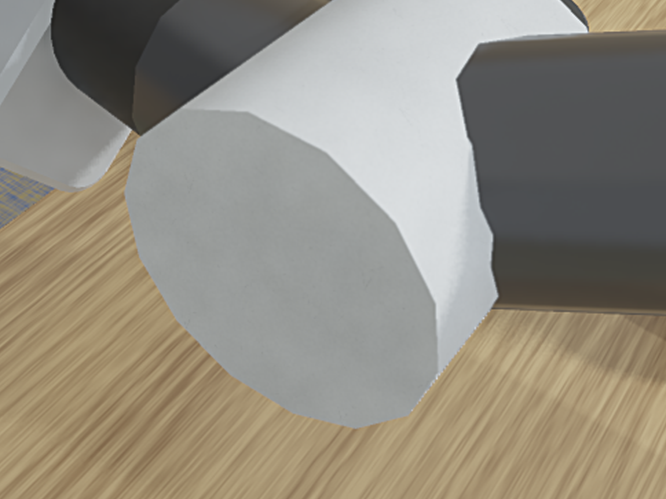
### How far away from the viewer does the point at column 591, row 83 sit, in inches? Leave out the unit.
9.6

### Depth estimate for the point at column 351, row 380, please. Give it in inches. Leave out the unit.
10.6

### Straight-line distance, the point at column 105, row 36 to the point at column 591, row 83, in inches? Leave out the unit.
6.2

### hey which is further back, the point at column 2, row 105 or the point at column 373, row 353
point at column 2, row 105

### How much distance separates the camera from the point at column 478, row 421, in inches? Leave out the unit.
18.2

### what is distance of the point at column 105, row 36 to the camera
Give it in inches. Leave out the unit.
13.1

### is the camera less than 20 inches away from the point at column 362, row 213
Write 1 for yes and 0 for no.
1

